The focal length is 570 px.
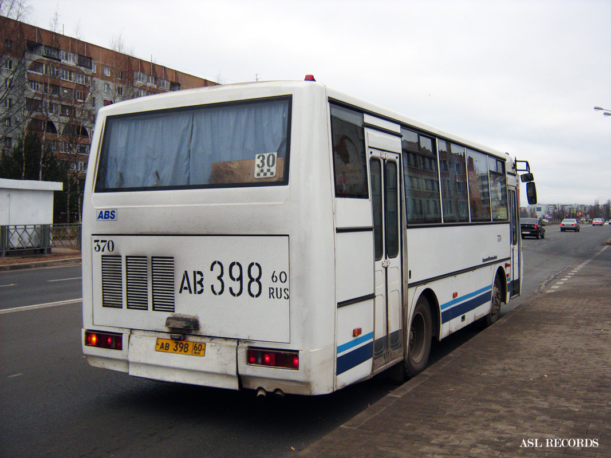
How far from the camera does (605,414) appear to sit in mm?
4885

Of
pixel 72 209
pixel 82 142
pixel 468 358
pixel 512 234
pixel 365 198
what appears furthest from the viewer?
pixel 82 142

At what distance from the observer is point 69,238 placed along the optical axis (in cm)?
2835

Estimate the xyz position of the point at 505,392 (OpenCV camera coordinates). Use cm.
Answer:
(196, 160, 556)

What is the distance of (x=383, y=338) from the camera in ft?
18.4

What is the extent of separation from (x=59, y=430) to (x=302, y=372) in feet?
7.38

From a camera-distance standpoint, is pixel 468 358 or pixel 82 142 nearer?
pixel 468 358

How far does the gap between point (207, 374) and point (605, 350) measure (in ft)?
17.8

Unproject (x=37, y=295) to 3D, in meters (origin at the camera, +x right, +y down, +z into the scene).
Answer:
(-5.99, 1.49, 12.73)

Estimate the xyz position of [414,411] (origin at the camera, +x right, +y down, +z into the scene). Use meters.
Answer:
(0.96, 1.61, 5.02)

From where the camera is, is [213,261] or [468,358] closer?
[213,261]

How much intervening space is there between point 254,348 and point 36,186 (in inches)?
910

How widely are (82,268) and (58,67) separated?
4582cm

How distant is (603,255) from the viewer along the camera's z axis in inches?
1153

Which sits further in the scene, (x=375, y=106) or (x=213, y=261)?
(x=375, y=106)

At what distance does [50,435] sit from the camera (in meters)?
4.77

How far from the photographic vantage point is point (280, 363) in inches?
177

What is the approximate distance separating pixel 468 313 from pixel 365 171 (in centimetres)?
399

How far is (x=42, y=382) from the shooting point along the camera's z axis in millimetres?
6295

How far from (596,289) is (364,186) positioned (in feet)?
38.9

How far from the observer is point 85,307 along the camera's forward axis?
548 centimetres

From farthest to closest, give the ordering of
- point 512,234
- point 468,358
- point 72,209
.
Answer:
point 72,209 > point 512,234 > point 468,358

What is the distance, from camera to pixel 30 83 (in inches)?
2155
